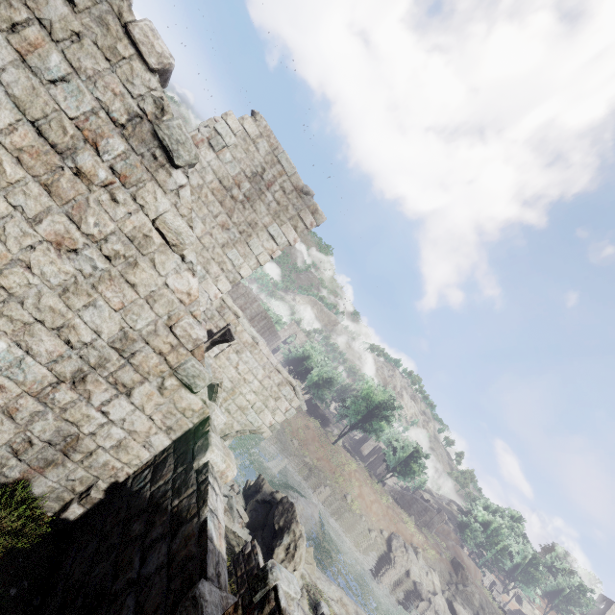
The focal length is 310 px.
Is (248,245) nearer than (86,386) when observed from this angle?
No

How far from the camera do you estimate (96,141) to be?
4750mm

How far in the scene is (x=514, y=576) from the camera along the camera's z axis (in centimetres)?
7225

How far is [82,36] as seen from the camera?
4.43 m

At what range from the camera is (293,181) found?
1077cm

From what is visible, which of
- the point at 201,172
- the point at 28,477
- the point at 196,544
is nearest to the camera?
the point at 196,544

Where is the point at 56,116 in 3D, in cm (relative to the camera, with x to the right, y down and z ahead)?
(-368, -280, 451)

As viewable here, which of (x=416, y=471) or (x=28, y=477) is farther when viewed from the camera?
(x=416, y=471)

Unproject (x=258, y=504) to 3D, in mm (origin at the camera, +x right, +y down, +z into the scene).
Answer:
(-2125, 8438, 13203)

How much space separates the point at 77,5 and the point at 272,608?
7703mm

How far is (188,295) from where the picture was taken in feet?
19.1

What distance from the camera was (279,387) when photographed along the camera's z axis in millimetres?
12711

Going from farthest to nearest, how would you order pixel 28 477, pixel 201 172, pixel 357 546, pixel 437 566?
pixel 437 566 → pixel 357 546 → pixel 201 172 → pixel 28 477

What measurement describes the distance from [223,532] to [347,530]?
3910cm

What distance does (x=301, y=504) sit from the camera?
25859 mm

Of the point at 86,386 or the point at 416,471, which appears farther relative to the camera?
the point at 416,471

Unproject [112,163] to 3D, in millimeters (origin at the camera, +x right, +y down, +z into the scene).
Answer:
(-3095, -2285, 4891)

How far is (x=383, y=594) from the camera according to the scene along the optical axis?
108 ft

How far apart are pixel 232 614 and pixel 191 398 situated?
13.1 feet

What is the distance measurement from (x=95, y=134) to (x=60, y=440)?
5279mm

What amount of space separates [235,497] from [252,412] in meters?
3.64

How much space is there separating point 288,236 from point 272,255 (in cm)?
88

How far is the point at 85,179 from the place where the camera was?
4.80 metres
